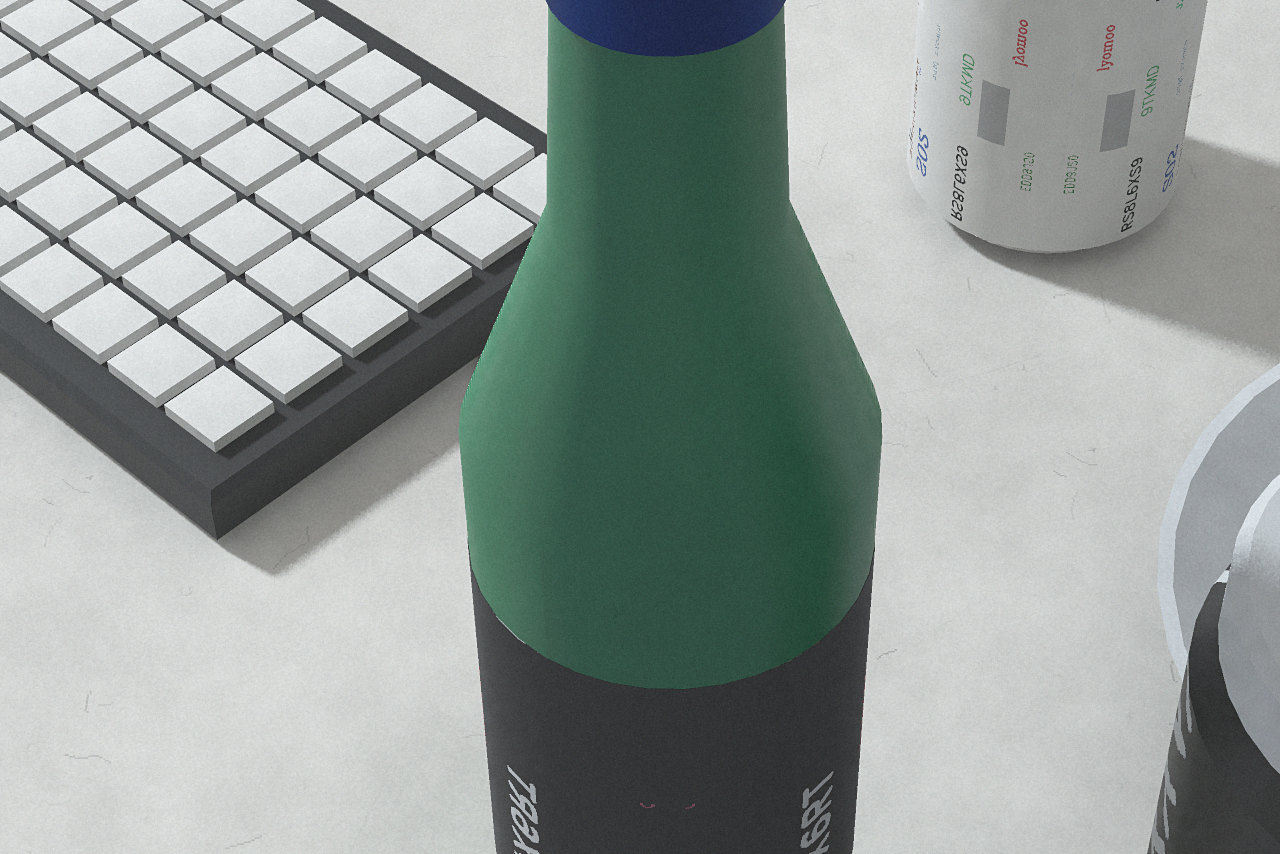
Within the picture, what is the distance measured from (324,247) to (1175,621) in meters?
0.208

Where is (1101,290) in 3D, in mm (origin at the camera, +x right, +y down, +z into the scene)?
(104, -31, 596)

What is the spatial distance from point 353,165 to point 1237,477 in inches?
8.31

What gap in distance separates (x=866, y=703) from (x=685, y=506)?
0.175 meters

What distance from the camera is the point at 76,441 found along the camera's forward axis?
1.863 ft

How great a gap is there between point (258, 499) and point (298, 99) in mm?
117

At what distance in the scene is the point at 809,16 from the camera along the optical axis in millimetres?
669

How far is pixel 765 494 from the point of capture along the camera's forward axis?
352mm

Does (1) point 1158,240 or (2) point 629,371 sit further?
(1) point 1158,240

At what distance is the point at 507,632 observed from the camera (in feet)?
1.248

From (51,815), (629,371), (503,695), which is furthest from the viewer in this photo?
(51,815)

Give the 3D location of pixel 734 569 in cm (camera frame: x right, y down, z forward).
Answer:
(1.3, 1.9, 35.5)

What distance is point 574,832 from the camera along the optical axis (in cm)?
40.2

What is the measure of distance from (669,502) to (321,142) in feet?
0.930

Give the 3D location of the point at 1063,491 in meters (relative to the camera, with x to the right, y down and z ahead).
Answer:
(0.088, 0.013, 0.553)

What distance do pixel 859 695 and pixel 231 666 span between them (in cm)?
16.5

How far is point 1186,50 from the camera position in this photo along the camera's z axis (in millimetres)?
572

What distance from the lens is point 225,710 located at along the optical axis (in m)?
0.516

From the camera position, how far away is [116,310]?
0.572 meters

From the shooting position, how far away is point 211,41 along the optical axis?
638 millimetres

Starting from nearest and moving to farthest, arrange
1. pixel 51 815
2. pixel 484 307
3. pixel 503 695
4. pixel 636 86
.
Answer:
pixel 636 86, pixel 503 695, pixel 51 815, pixel 484 307

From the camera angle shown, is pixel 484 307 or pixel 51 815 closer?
pixel 51 815

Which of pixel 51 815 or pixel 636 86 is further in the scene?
pixel 51 815
